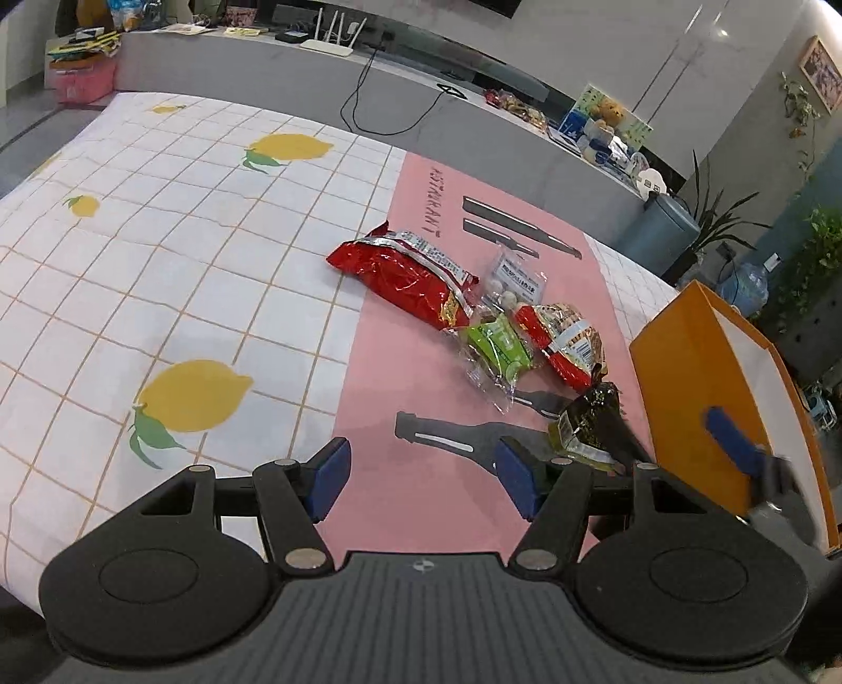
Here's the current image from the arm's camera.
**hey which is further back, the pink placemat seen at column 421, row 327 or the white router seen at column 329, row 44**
The white router.

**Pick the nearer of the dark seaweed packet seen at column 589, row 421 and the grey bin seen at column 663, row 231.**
The dark seaweed packet.

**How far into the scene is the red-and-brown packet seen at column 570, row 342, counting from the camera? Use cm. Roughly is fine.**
28cm.

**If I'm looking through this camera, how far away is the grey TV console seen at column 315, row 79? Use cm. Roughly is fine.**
113cm.

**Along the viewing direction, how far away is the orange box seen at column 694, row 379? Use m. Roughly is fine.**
0.29m.

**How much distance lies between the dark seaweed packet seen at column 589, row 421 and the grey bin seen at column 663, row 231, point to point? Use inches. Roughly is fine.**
57in.

